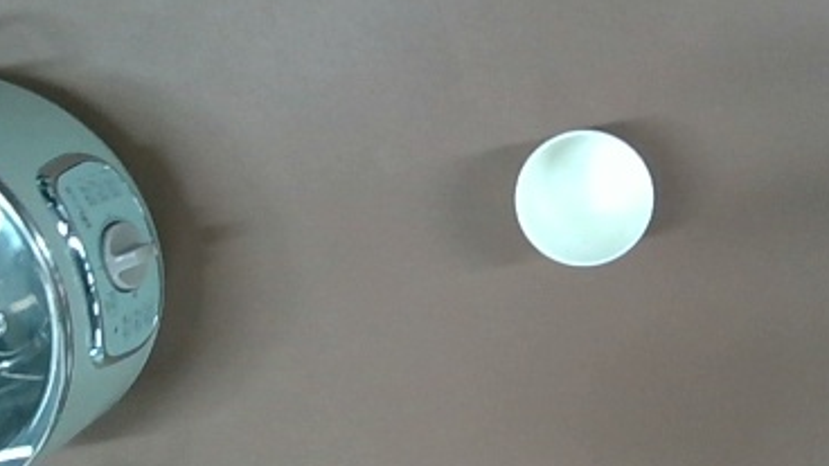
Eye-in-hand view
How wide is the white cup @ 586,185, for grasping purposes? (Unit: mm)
~80 millimetres.
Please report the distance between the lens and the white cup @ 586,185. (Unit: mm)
~526 millimetres.
